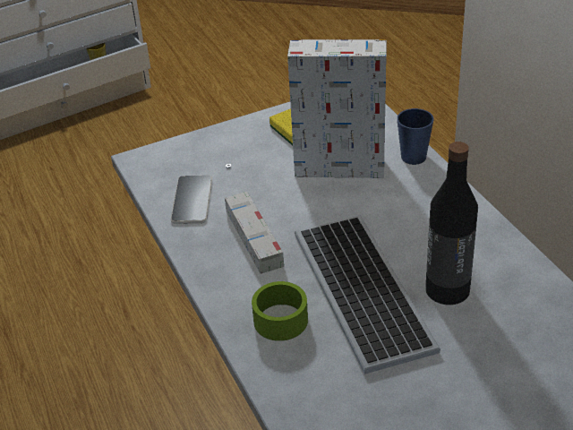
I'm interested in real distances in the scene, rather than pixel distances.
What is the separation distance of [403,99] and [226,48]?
34.53 inches

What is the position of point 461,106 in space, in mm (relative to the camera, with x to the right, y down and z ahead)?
(435, -270, 2355)

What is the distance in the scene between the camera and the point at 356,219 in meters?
1.766

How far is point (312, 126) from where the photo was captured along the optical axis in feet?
5.976

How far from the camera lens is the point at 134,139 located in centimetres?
369.4

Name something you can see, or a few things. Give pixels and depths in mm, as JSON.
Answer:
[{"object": "box", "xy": [254, 232], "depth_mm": 1724}]

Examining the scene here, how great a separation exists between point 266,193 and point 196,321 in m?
1.139

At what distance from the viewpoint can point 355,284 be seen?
5.360ft

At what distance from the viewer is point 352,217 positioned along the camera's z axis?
1.777 metres

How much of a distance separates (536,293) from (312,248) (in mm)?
399

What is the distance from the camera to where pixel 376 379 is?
1.491m

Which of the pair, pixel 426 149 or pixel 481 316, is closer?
pixel 481 316

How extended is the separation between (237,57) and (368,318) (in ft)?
8.928

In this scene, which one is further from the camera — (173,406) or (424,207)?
(173,406)

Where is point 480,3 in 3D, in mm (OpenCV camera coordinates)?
(436, -477, 2136)

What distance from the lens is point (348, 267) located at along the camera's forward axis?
1668 mm

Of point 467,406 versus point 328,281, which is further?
point 328,281

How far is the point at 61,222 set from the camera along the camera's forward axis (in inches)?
130.79
